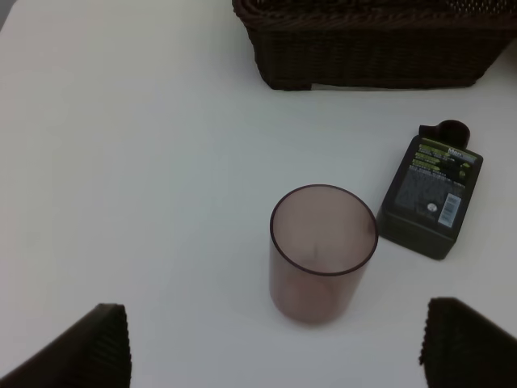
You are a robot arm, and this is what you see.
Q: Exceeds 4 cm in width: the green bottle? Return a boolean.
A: True
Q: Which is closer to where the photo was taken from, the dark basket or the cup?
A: The cup.
